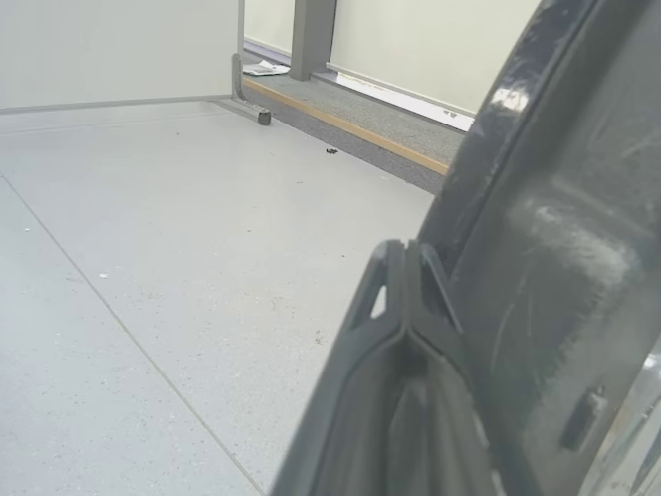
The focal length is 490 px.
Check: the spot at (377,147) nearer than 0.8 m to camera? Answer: No.
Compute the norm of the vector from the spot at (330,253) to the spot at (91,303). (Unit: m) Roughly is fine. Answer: About 0.5 m.
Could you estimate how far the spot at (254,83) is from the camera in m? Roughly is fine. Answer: About 1.9 m.
